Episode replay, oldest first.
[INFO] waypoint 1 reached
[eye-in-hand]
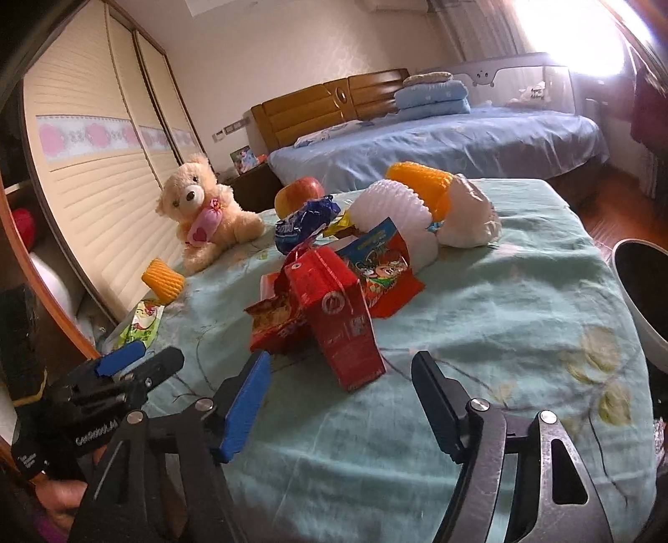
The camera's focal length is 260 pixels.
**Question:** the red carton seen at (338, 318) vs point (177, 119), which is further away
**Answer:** Point (177, 119) is the more distant one.

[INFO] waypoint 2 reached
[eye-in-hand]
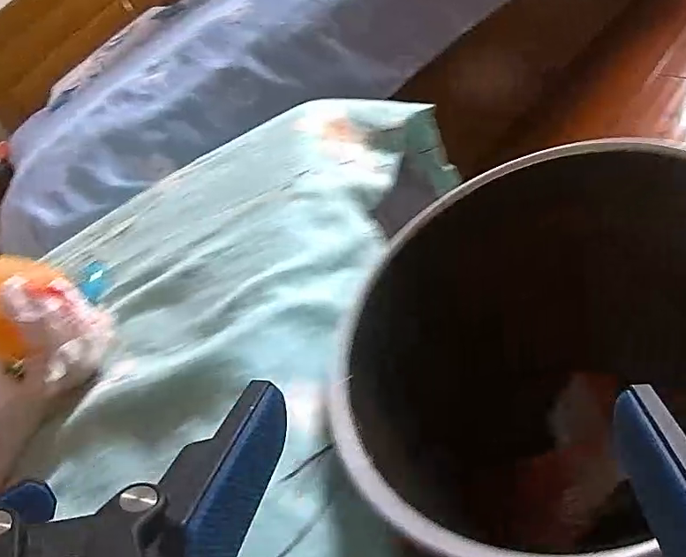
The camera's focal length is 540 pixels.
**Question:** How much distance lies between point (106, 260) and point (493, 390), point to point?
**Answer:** That's roughly 311 mm.

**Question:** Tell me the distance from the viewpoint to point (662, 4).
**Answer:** Depth: 1120 mm.

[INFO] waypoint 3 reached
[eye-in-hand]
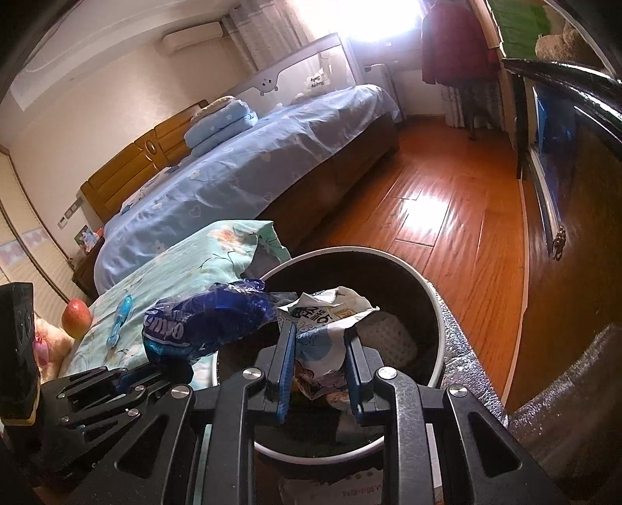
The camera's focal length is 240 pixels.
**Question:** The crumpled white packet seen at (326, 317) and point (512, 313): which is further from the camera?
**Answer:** Looks like point (512, 313).

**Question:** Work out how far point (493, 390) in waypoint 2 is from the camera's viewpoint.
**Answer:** 289 mm, roughly.

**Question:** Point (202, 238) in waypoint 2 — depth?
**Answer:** The depth is 336 mm.

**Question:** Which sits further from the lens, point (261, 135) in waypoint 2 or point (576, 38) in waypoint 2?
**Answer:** Point (576, 38) in waypoint 2 is farther.

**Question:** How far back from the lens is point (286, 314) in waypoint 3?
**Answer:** Estimated at 126 mm.

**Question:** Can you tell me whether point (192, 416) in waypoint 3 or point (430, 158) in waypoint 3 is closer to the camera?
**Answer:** I'd say point (192, 416) in waypoint 3.

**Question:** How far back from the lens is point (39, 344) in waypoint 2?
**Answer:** It's 281 mm away.

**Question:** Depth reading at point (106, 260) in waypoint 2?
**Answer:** Looks like 413 mm.

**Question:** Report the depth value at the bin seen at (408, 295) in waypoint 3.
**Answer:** I'd estimate 207 mm.

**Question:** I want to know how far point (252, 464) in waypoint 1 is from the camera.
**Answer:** Depth: 137 mm.

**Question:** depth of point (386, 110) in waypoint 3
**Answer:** It's 1189 mm away.

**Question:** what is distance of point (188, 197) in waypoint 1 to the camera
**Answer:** About 381 mm from the camera.

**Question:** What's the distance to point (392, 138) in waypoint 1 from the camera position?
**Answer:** Approximately 590 mm.

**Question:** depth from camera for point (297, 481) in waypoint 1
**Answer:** That's 121 mm.

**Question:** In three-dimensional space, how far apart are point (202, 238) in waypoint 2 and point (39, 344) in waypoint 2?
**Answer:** My estimate is 123 mm.

